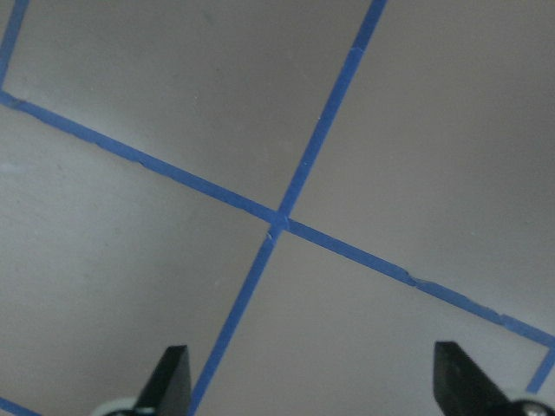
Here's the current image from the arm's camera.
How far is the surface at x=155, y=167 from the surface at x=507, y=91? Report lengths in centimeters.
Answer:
~26.4 centimetres
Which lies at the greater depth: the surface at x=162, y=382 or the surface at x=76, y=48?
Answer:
The surface at x=76, y=48, I'd say.
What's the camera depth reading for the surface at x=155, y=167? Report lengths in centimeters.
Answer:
The depth is 30.7 centimetres.
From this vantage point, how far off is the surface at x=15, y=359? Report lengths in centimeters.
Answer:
Around 33.3 centimetres.
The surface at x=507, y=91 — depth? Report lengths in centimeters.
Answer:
It's roughly 28.9 centimetres from the lens.
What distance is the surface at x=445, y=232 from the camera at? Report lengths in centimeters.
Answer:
Roughly 30.4 centimetres.
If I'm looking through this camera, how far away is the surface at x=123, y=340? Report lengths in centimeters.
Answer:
Estimated at 32.7 centimetres.
